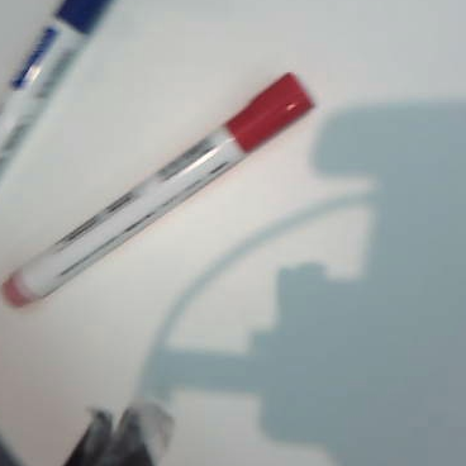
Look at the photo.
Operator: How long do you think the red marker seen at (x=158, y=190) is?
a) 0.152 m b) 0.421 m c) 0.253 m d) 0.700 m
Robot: a
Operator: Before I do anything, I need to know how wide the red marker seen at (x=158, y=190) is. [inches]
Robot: 0.6 in
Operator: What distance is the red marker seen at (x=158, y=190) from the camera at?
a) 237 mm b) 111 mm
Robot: a
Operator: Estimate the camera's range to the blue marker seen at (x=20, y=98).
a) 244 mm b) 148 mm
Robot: a
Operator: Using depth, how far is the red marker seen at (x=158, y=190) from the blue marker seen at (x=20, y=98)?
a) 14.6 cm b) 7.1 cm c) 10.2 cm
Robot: b
